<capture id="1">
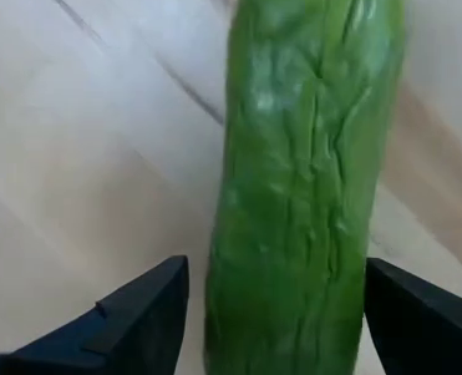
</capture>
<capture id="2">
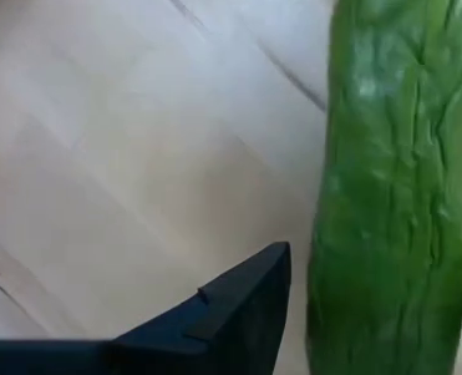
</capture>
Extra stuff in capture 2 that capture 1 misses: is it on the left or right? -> left
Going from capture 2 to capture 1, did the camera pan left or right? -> right
